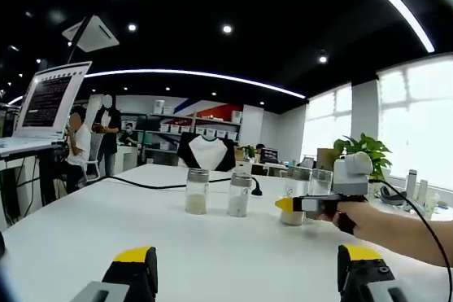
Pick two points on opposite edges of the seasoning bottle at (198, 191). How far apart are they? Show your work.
Physical size ≈ 4.2 cm
Edges: (186, 190), (207, 192)
Size in pixels = √((207 − 186)² + (192 − 190)²) = 21 px
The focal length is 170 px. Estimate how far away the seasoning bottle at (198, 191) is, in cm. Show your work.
Depth = focal length × physical size ÷ size in pixels = 170 × 4.2 ÷ 21 = 34.0 cm
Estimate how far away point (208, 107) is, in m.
5.072
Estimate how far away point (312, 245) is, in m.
0.256
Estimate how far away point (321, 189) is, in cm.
38.3
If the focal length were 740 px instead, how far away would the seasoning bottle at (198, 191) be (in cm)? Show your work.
Depth = focal length × physical size ÷ size in pixels = 740 × 4.2 ÷ 21 = 148.0 cm
